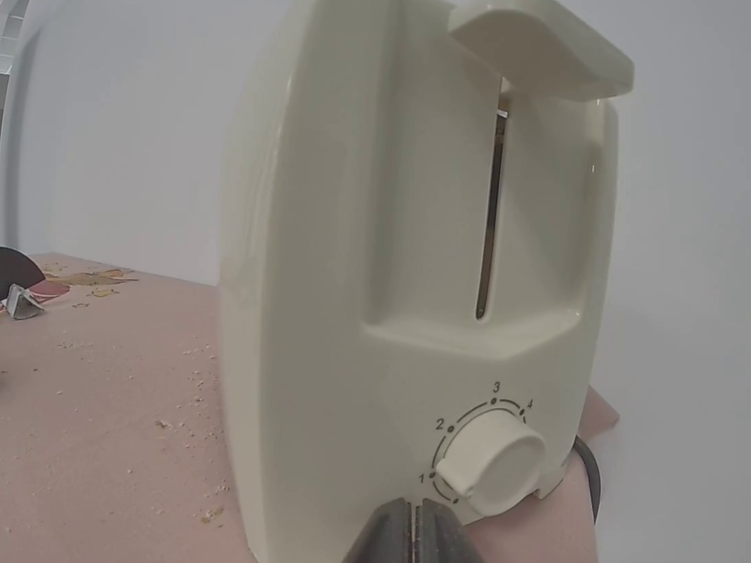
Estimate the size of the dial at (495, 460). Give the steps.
Actual span ≈ 2.7 cm
Endpoints: (464, 501), (525, 423)
Apparent span = √((525 − 464)² + (501 − 423)²) = 99 px
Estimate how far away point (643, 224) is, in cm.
27.7
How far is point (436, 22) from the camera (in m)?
0.07
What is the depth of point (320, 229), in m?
0.07
